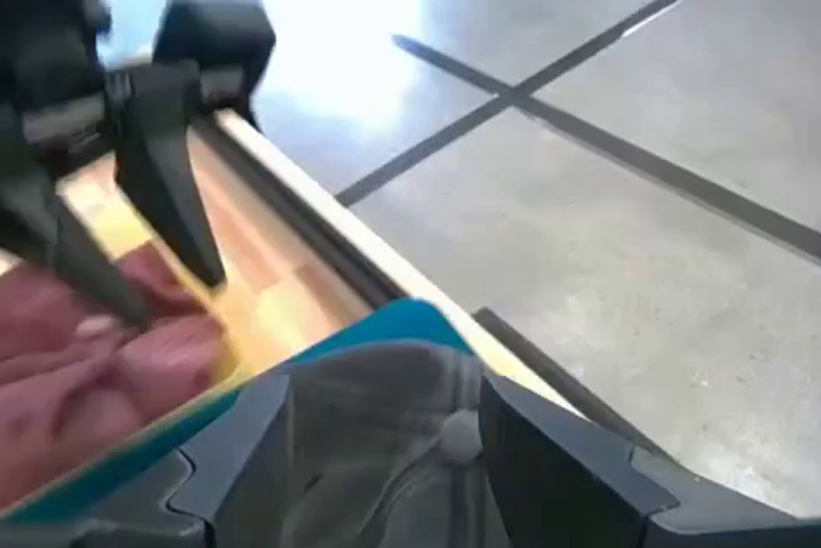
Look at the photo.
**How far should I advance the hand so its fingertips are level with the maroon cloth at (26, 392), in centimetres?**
15.6 centimetres or so.

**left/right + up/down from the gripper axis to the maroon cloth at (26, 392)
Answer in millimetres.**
Move 171 millimetres left and 80 millimetres down.

